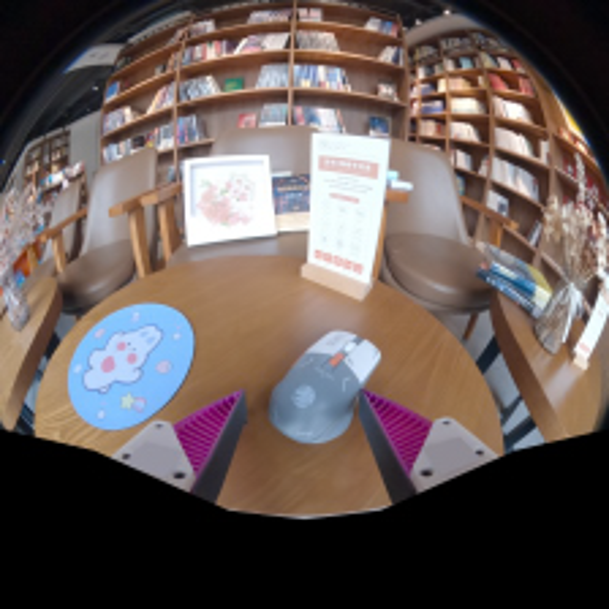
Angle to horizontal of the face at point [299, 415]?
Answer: about 49°
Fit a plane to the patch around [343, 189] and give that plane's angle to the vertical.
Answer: about 2°
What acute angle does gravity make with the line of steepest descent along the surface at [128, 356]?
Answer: about 90°
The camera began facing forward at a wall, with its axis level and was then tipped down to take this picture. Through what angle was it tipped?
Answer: about 38°
